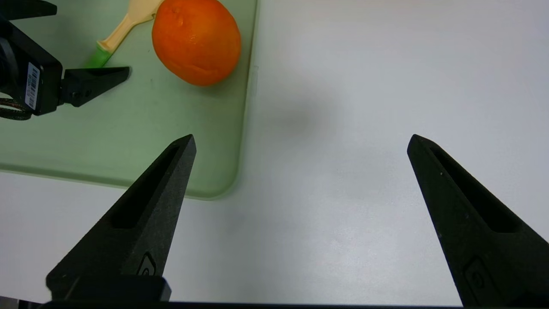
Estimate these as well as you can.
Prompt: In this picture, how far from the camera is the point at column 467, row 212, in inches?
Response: Around 3.1 inches.

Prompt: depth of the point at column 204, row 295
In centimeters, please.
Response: Approximately 28.8 centimeters.

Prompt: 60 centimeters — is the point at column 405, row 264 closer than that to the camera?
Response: Yes.

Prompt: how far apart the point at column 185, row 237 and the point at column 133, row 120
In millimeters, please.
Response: Around 135 millimeters, point to point.

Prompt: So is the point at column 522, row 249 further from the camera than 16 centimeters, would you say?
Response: No.

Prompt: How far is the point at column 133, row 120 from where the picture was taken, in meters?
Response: About 0.296 meters from the camera.

